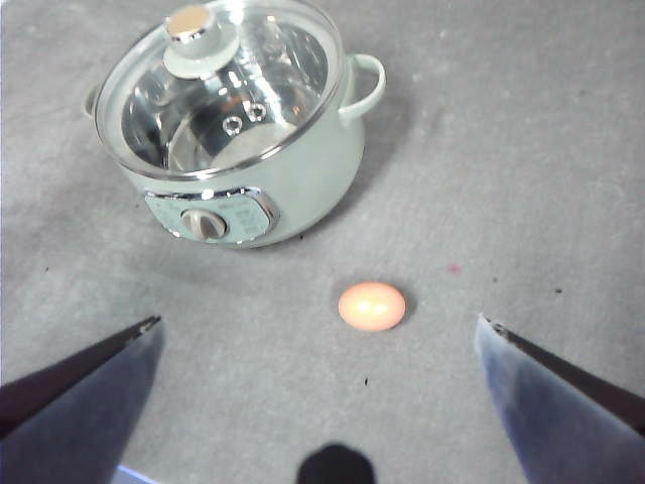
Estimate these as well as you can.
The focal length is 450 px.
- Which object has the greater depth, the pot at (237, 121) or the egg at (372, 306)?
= pot
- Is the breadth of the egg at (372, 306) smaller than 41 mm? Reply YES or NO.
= NO
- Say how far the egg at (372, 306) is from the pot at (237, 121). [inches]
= 10.3
